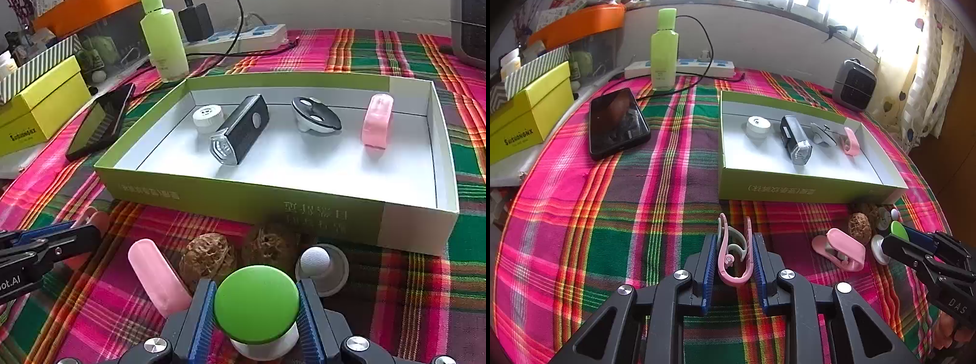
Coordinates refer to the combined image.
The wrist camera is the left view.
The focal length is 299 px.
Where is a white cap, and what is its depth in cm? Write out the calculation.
Location: (207, 116)
Endpoints: (194, 124), (223, 114)
Apparent size = √((223 - 194)² + (124 - 114)²) = 31 px
True size ≈ 2.7 cm
Depth = focal length × true size / apparent size = 299 × 2.7 / 31 = 26.0 cm
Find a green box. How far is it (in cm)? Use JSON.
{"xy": [419, 223], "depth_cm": 12.5}
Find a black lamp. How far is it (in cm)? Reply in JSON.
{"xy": [241, 130], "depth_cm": 21.7}
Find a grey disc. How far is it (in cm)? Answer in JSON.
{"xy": [315, 116], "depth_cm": 21.4}
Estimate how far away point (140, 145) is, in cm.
24.8
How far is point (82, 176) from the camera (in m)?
0.277
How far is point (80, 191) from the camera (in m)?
0.259
